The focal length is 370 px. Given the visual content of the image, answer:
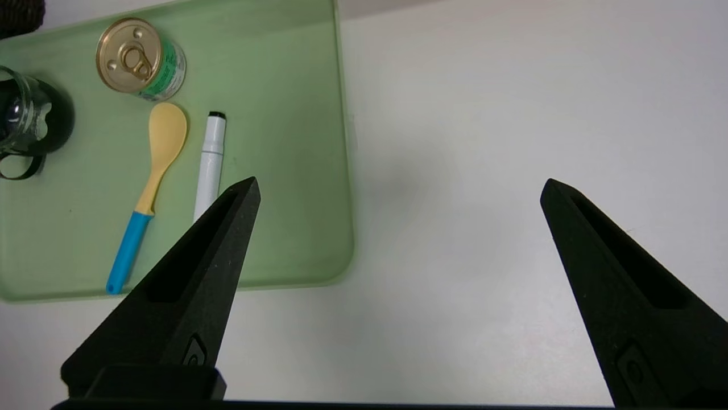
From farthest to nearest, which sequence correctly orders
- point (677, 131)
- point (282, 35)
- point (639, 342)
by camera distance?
point (282, 35), point (677, 131), point (639, 342)

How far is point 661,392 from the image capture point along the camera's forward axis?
72 mm

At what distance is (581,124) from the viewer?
0.966 feet

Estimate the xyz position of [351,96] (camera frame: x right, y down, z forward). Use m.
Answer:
(-0.013, -0.100, 0.328)

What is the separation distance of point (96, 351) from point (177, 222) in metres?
0.30

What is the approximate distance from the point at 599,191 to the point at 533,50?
12.7 cm

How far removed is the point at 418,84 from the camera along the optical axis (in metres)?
0.32

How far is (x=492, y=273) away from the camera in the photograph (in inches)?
11.59

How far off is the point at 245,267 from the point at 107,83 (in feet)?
0.64

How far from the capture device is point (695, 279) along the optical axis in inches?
10.63

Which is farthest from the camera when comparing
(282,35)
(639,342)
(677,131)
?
(282,35)

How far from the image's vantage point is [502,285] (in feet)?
0.96

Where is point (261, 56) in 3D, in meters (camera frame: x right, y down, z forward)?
(-0.097, -0.142, 0.341)

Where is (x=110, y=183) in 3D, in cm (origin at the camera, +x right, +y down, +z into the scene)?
(-25.0, -2.6, 35.8)

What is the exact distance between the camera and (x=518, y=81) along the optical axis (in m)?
0.31

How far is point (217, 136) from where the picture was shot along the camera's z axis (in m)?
0.33

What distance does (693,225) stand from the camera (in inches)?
10.78

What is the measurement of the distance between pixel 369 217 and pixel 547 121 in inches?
6.49

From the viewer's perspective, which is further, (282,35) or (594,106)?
(282,35)

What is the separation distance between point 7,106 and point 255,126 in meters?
0.21

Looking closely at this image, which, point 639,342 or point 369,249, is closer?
point 639,342

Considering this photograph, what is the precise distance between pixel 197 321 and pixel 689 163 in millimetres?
349
